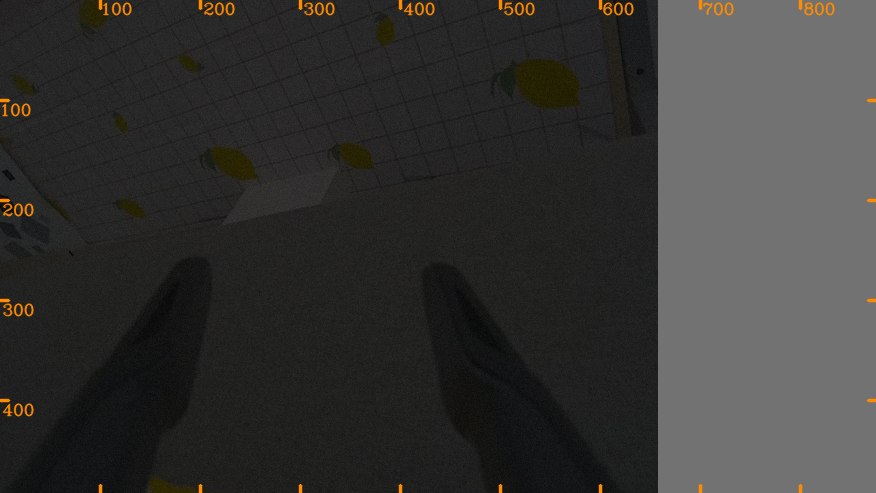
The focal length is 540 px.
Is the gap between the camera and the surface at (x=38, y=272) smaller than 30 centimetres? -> no
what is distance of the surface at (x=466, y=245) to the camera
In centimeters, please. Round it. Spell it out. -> thirty-three centimetres
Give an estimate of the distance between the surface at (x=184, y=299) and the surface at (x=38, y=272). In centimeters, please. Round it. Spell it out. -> sixty-one centimetres
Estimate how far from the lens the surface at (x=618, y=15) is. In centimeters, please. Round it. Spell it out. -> seventy-three centimetres
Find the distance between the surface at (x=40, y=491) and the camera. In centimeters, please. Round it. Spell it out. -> six centimetres
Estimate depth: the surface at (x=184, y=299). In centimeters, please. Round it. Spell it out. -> ten centimetres
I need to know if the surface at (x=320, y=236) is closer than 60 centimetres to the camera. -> yes
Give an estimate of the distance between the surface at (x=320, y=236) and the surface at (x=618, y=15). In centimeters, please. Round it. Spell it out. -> fifty-nine centimetres
